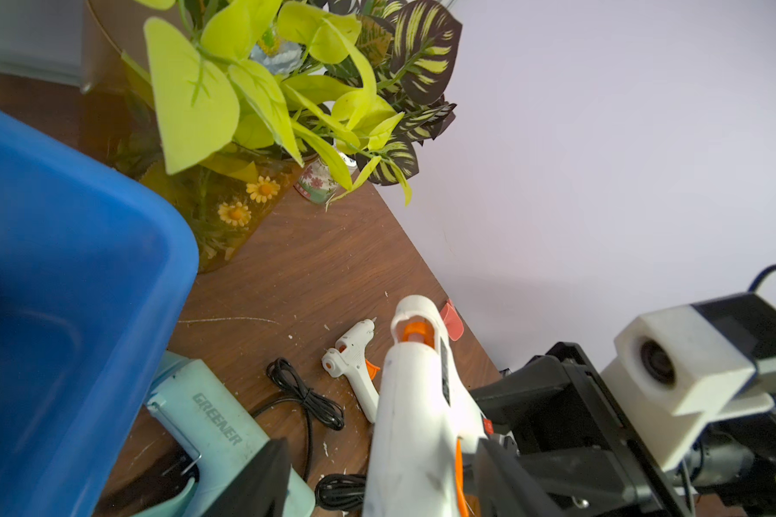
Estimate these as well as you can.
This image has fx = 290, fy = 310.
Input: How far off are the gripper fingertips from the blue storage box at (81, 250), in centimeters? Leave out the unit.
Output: 20.2
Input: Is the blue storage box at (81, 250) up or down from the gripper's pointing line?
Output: up
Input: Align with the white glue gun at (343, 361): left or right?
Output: left
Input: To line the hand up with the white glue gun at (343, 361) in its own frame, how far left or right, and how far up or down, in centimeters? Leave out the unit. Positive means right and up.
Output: (-4.0, -15.3)
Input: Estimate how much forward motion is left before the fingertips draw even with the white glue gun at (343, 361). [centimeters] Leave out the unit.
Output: 21.0
